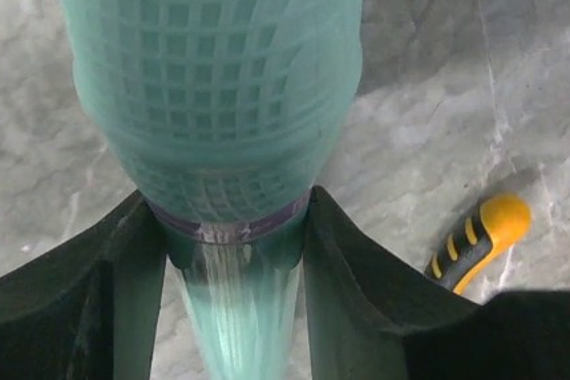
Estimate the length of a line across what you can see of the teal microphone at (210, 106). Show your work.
True size ≈ 4.3 cm
Edge pixels: (83, 106), (348, 106)
Size in the image = 348 - 83 = 265 px
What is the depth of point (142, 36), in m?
0.077
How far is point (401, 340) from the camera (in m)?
0.044
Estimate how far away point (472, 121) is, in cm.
16.3
